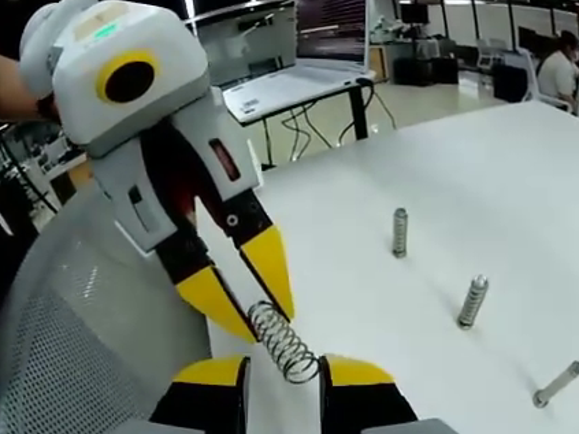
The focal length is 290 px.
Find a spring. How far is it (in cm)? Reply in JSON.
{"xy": [292, 348], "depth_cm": 12.4}
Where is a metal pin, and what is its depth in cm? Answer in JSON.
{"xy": [478, 288], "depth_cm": 18.1}
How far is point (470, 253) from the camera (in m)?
0.27
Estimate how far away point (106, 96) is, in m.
0.09
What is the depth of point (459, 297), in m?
0.24
